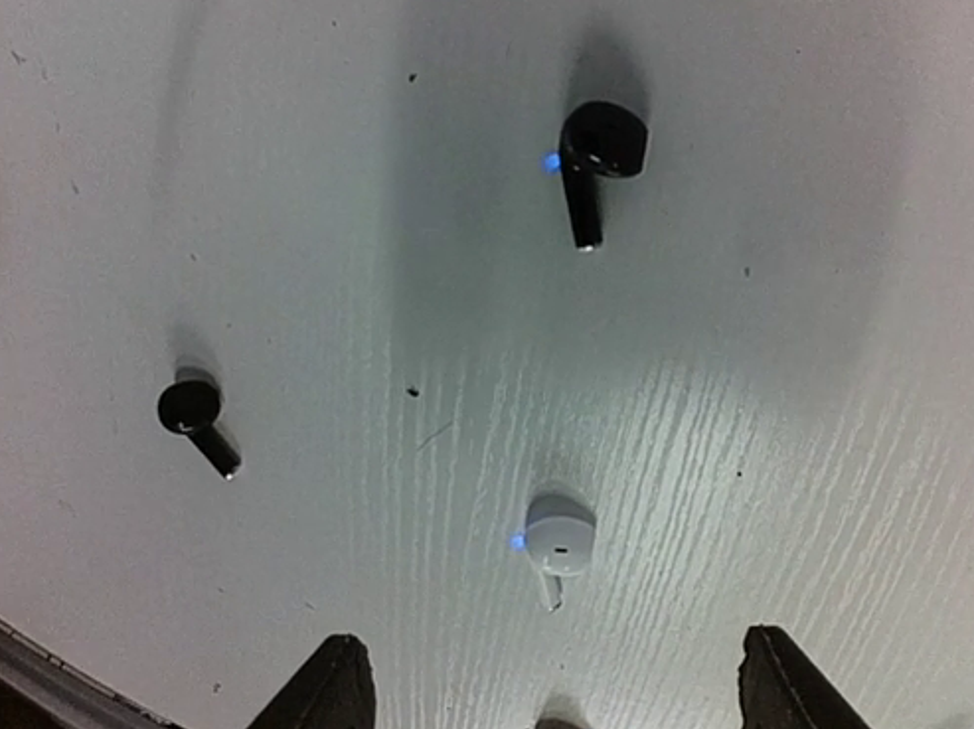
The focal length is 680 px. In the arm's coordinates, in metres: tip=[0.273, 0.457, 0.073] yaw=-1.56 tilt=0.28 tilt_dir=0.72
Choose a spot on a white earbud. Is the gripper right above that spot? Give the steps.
White earbud: at (558, 524)
Where the gripper would land: (608, 466)
Offset right in the image ≈ -0.012 m
Offset up in the image ≈ -0.015 m
Image right, in the arm's axes = (cos(yaw), sin(yaw)) = (cos(-1.56), sin(-1.56)) = (0.011, -1.000)
Image up, in the arm's axes = (-sin(yaw), cos(yaw)) = (1.000, 0.011)
Move = offset right × image right + offset up × image up = -0.012 × (0.011, -1.000) + (-0.015) × (1.000, 0.011) = (-0.015, 0.012) m
Goal = tip + move = (0.273, 0.457) + (-0.015, 0.012) = (0.258, 0.469) m
Length of the move = √((-0.015)² + 0.012²) = 0.019 m
Lined up (within 0.02 m)? 0.019 < 0.02, so yes
